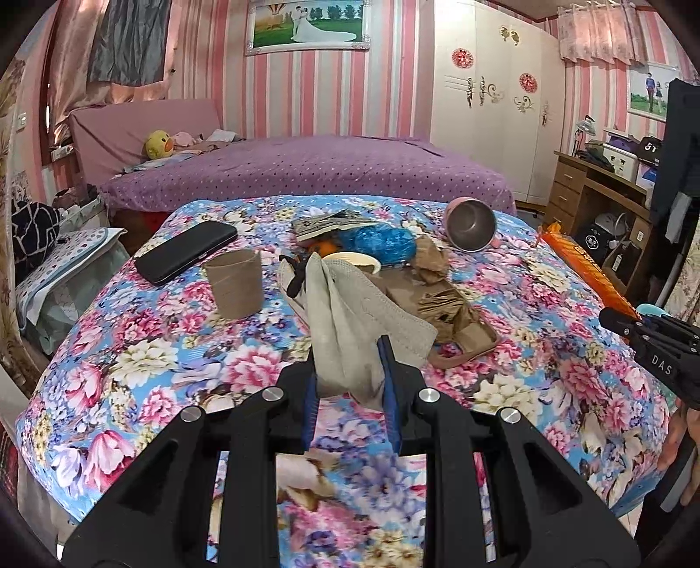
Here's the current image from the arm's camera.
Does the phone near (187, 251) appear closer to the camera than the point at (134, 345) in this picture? No
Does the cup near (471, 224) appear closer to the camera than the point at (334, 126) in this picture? Yes
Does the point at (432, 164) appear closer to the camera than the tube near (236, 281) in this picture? No
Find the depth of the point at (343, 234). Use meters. The point at (343, 234) sits about 0.32 meters away.
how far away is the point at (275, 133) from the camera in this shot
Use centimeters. I'd estimate 258 centimeters.
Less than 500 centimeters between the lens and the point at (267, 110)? Yes
